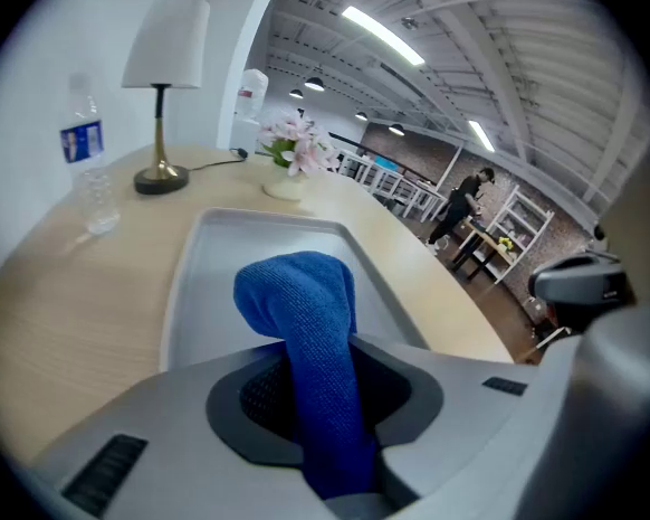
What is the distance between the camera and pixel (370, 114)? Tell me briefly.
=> Maybe 4.959 m.
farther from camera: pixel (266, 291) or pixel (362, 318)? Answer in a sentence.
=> The more distant is pixel (362, 318).
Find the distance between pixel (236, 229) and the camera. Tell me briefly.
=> Estimated at 0.236 m.
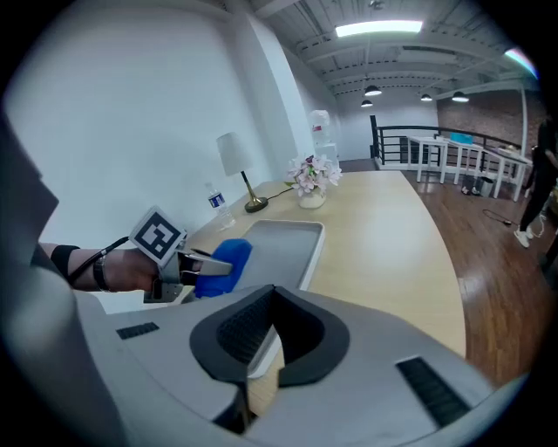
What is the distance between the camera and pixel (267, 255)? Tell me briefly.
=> Maybe 0.360 m.
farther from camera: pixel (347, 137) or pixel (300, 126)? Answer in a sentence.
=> The more distant is pixel (347, 137).
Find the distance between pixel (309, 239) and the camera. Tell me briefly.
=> Estimated at 0.356 m.
